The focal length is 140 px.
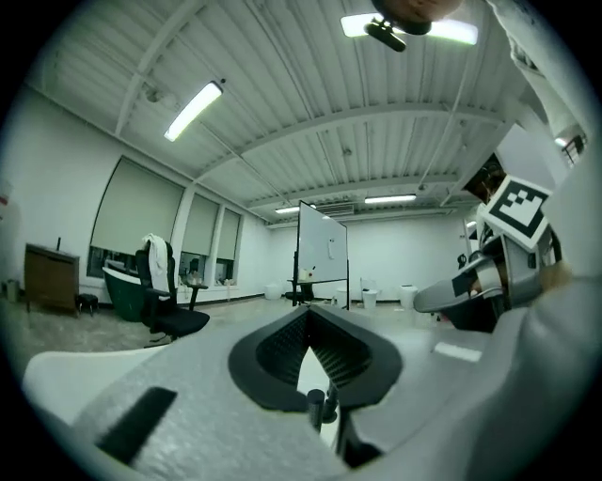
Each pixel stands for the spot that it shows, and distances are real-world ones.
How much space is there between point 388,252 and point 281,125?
13.182ft

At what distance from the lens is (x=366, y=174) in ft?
8.980

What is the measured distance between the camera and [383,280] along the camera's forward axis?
3.703 metres

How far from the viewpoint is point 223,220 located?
374.0cm

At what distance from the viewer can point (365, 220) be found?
14.024 feet

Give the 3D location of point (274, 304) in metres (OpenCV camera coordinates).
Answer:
(-0.844, 1.816, 3.608)

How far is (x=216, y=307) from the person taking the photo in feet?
9.243

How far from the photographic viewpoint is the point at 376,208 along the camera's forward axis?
4155 millimetres

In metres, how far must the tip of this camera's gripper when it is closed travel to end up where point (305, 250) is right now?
1.385

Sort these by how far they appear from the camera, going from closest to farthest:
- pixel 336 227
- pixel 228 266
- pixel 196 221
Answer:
pixel 336 227 < pixel 196 221 < pixel 228 266

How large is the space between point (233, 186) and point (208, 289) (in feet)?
8.718

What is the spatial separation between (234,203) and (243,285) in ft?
8.007

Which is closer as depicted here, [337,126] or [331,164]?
[337,126]

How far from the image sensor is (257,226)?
4811 millimetres

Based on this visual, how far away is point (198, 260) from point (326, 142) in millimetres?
3823

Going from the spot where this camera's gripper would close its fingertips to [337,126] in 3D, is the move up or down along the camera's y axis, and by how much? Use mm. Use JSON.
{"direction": "up", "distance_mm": 1500}

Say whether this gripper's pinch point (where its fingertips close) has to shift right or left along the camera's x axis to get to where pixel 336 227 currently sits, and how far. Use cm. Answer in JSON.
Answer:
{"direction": "right", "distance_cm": 46.3}

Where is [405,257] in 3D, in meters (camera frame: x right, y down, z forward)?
(2.885, 0.569, 3.583)

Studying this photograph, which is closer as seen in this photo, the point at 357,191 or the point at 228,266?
the point at 357,191

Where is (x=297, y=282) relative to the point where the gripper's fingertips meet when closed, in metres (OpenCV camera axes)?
(-0.082, 0.377, 1.236)

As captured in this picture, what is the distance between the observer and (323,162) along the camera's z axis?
2511 millimetres

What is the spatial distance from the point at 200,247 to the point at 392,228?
5.293 metres

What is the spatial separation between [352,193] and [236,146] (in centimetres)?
285.5

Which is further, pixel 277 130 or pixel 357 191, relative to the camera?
pixel 357 191

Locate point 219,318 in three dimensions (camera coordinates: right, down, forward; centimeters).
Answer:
(-161.5, 152.9, 223.8)

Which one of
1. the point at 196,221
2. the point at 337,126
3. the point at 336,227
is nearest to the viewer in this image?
the point at 337,126

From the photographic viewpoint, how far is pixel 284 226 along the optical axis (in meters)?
5.117
